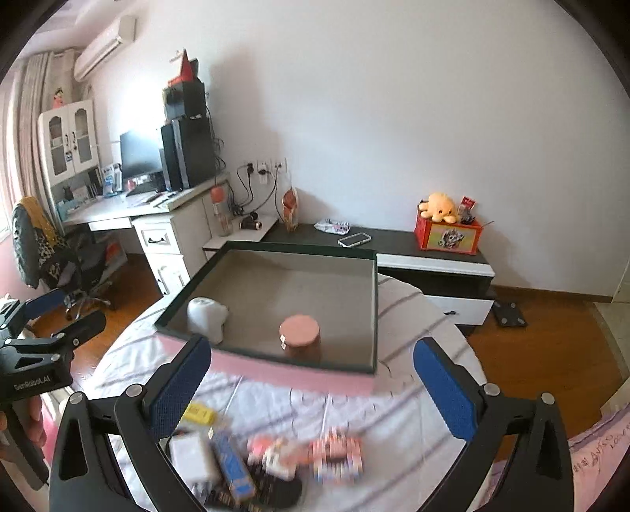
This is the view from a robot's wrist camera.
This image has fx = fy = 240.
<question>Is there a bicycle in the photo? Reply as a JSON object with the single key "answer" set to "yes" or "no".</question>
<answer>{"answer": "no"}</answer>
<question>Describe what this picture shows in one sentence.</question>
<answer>A gripper with blue pads is open in front of a round cloth-covered table holding a shallow open box and assorted small items, with a computer desk, an office chair and a low cabinet in the room behind.</answer>
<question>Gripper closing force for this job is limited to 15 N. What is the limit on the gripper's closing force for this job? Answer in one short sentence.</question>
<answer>The closing force is limited to 15 N.</answer>
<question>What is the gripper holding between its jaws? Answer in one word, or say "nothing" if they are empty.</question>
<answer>Nothing</answer>
<question>How much distance separates the camera from the spot at pixel (329, 412)?</question>
<answer>About 0.220 metres from the camera.</answer>
